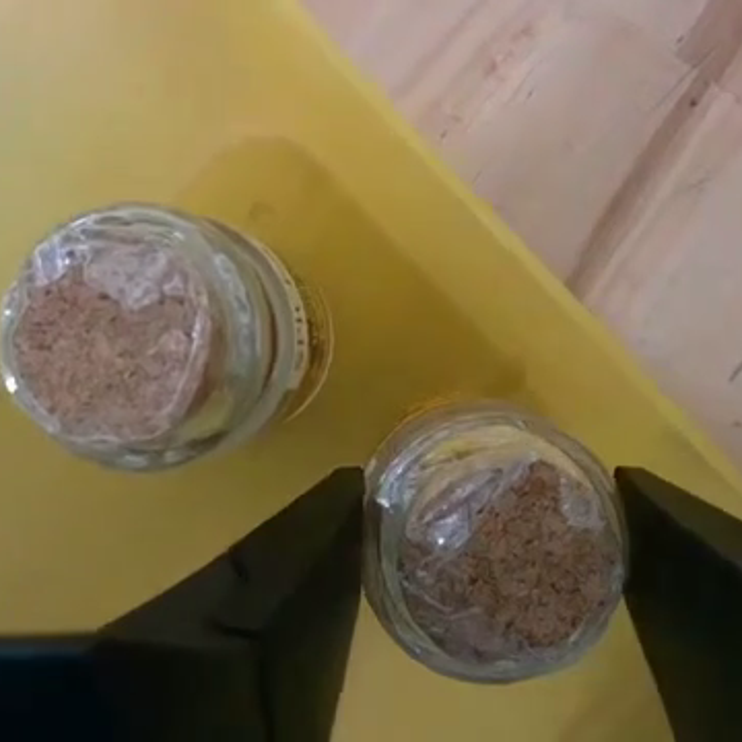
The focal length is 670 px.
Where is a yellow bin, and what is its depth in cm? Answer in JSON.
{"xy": [21, 112], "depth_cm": 14.6}
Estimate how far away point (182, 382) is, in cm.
8.7
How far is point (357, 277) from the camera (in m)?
0.146
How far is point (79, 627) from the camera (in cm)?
15.2
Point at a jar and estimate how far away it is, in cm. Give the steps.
Position in the image: (163, 339)
Opposite edges: (60, 442), (253, 239)
Size in pixels = √((253 - 60)² + (442 - 239)²) = 280 px
Real size ≈ 3.8 cm
Distance from the camera = focal length × real size / size in pixels = 670 × 3.8 / 280 = 9.1 cm
